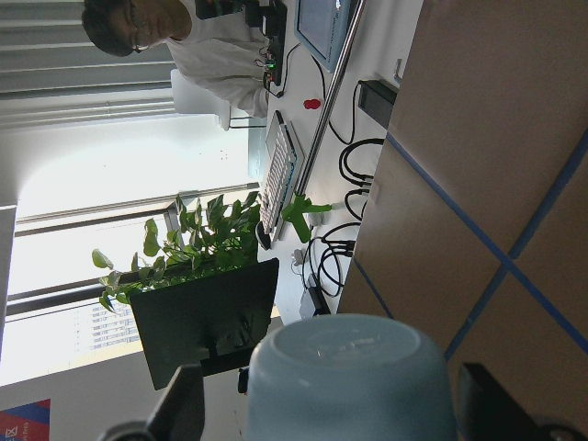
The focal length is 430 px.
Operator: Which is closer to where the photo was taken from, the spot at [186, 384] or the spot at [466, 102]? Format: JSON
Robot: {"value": "spot at [186, 384]"}
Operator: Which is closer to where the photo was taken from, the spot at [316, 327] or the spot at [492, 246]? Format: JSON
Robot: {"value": "spot at [316, 327]"}
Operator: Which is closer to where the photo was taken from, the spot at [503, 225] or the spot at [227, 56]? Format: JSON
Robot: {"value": "spot at [503, 225]"}
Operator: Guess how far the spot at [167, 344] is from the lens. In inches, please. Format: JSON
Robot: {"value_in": 39.4}
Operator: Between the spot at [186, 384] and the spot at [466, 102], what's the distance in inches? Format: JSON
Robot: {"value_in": 15.8}
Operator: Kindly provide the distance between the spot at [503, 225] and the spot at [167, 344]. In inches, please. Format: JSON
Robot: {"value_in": 32.5}
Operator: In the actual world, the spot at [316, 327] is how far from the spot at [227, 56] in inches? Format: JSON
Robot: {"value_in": 55.7}
